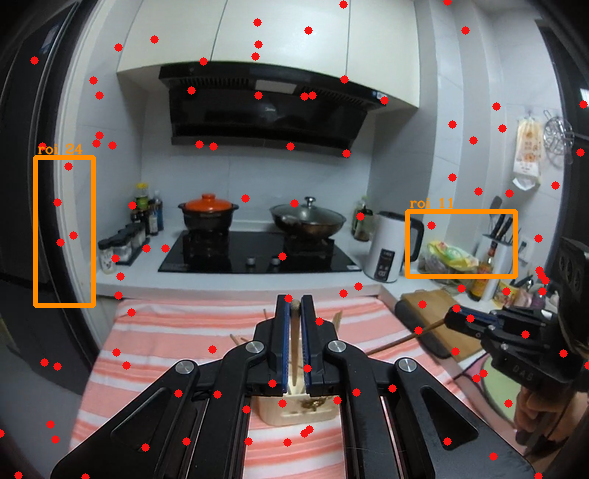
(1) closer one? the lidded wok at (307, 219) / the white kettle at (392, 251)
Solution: The white kettle.
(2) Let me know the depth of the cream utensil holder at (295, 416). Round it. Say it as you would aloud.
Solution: Thirty-one centimetres.
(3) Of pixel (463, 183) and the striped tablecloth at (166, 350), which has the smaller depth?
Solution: The striped tablecloth at (166, 350).
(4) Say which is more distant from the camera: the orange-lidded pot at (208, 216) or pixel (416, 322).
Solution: The orange-lidded pot at (208, 216).
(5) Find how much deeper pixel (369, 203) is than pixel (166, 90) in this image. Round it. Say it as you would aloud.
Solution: Forty-four centimetres.
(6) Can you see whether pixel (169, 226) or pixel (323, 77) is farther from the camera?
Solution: Pixel (169, 226).
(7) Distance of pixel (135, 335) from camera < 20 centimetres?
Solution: No.
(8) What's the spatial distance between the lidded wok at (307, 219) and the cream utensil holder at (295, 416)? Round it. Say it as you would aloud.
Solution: Sixty-eight centimetres.
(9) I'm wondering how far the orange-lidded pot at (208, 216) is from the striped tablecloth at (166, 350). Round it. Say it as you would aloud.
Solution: Fifty centimetres.
